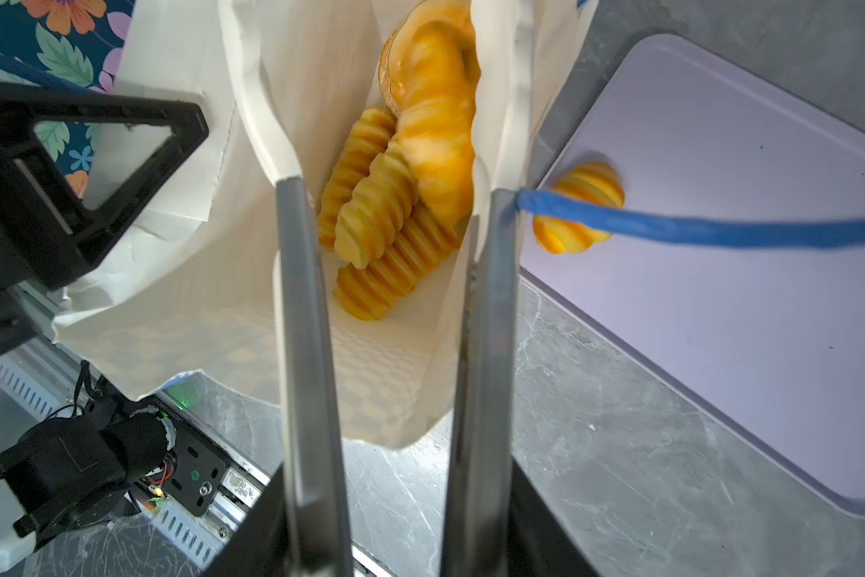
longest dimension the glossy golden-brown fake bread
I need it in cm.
approx. 9.0 cm
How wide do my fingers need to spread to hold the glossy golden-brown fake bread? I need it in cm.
approx. 4.9 cm
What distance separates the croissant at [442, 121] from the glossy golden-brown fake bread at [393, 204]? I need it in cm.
approx. 7.1 cm
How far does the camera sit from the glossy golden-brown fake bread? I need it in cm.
approx. 29.0 cm
